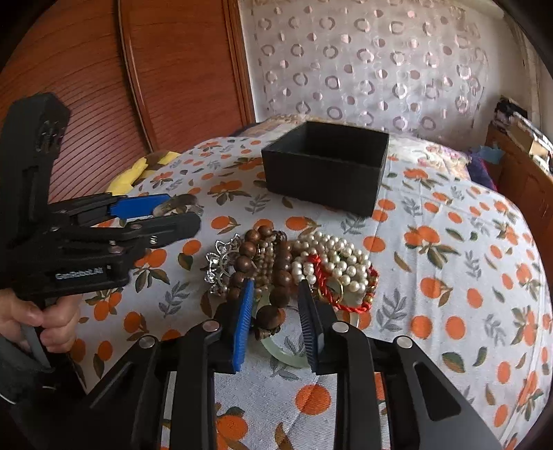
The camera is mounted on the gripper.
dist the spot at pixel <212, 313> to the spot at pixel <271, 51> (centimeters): 237
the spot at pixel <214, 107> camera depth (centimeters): 102
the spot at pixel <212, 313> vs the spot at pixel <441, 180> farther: spot at pixel <441, 180>
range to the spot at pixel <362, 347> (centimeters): 6
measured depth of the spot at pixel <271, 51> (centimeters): 157
